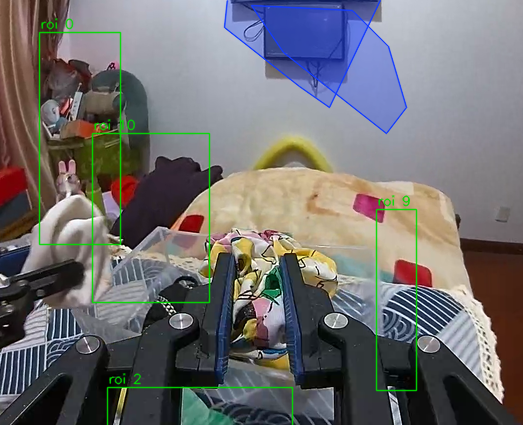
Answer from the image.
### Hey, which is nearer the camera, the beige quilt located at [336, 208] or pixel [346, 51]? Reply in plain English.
Should be the beige quilt located at [336, 208].

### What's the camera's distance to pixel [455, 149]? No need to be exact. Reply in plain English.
About 1.3 metres.

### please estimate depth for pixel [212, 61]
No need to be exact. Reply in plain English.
The camera is 1.5 metres from pixel [212, 61].

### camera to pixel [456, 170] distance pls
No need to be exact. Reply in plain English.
1.4 metres from the camera.

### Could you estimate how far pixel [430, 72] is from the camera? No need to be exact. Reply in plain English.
Roughly 1.2 metres.

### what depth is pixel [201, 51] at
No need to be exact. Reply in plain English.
The camera is 1.5 metres from pixel [201, 51].

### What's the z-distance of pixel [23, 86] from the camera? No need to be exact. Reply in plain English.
Close to 1.3 metres.

